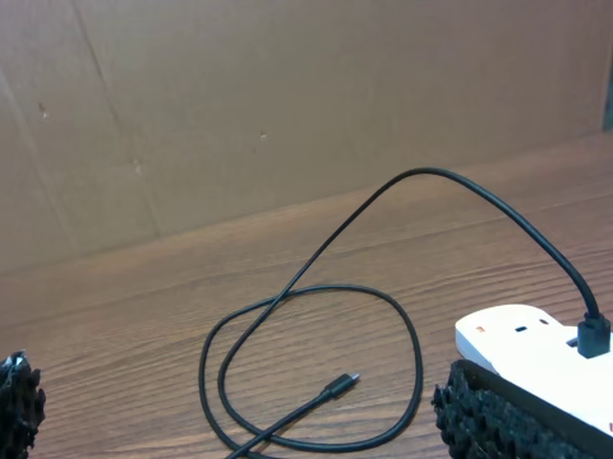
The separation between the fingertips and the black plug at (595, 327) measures 20.9 centimeters.
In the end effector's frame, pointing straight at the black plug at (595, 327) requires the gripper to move down.
